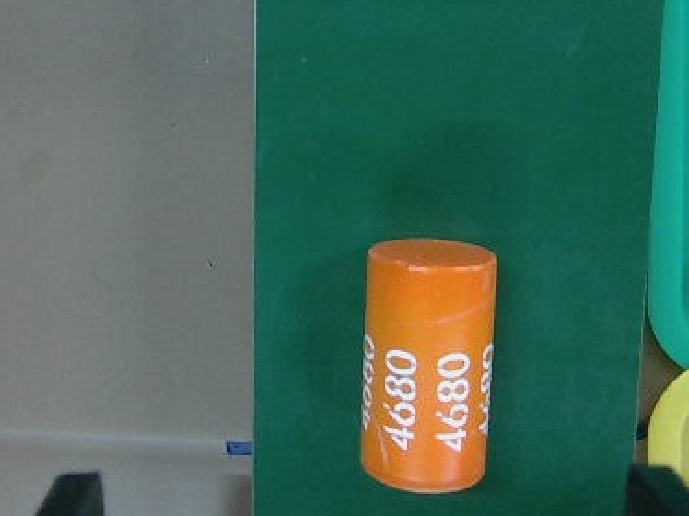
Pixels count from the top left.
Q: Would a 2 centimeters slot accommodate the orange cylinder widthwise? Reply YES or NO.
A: NO.
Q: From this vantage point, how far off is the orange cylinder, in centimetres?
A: 28.6 centimeters.
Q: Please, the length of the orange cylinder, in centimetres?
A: 8.8 centimeters.
